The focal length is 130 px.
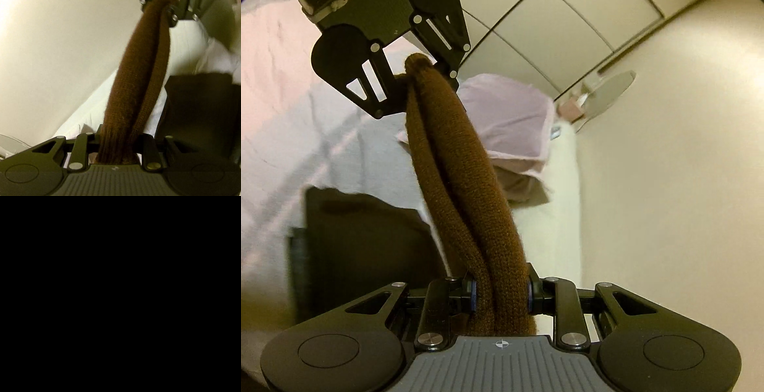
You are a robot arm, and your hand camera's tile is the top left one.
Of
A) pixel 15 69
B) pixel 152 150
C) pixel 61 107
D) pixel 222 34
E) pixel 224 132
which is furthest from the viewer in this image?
pixel 61 107

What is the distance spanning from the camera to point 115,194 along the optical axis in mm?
44

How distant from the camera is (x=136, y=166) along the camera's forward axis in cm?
6.3

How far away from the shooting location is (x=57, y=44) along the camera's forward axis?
0.58m

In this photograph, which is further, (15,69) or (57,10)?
(15,69)

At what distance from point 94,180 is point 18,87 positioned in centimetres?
89.3

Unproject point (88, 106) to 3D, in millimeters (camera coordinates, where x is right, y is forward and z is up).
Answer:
(-165, 682, -45)

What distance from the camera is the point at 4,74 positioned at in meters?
0.59

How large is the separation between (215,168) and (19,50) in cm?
82.4

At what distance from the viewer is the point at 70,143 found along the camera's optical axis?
0.295 feet

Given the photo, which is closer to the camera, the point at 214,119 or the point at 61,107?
the point at 214,119

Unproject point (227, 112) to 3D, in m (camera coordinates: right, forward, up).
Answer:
(0.261, 0.246, -0.036)

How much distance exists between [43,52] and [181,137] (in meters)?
0.71

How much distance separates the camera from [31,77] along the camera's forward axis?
0.65 m

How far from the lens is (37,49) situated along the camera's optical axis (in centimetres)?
56.6

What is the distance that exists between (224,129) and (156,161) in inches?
11.37

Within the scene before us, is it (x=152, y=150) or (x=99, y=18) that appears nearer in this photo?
(x=152, y=150)

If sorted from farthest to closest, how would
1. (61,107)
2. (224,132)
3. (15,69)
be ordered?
(61,107) → (15,69) → (224,132)

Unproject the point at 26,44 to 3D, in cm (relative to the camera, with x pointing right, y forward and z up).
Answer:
(-49.1, 53.2, 28.1)

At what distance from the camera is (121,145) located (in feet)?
0.31

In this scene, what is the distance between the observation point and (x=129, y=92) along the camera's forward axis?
9.6 centimetres

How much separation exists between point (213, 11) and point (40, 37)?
830 millimetres

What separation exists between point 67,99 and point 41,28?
45.6cm
